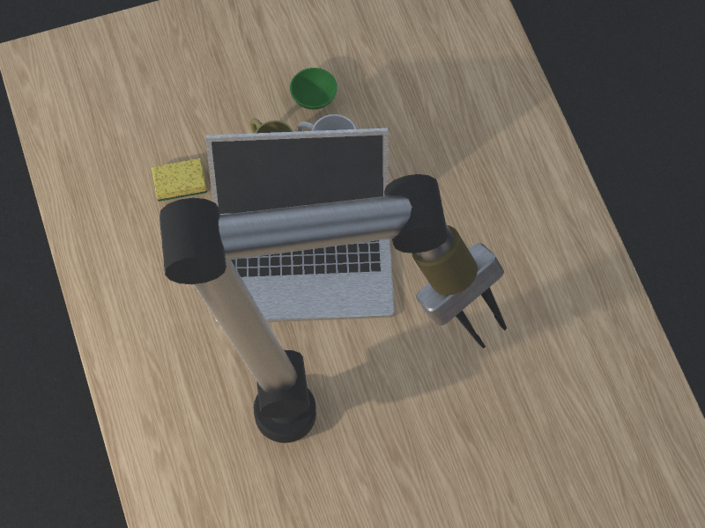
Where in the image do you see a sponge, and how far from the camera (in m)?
(179, 179), 2.712 m

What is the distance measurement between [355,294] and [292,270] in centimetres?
11.7

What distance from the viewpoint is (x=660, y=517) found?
8.092ft

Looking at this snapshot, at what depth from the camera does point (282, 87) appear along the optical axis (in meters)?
2.83

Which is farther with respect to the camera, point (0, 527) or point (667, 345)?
point (0, 527)

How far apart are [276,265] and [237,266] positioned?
0.217ft

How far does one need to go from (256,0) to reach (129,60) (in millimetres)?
267

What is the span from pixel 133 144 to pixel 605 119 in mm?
1299

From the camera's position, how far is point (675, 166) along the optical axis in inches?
140.27

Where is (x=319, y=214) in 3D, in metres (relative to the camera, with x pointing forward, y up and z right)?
(2.044, 0.065, -0.043)

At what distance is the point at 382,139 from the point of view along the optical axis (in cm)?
258.1

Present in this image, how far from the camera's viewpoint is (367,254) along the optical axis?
2.66 m

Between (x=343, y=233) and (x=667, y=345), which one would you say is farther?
(x=667, y=345)

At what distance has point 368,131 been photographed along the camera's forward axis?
256.9 centimetres

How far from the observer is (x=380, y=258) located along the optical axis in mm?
2661

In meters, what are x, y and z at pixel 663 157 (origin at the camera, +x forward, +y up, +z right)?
(3.573, 0.244, 0.714)

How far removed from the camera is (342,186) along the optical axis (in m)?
2.65
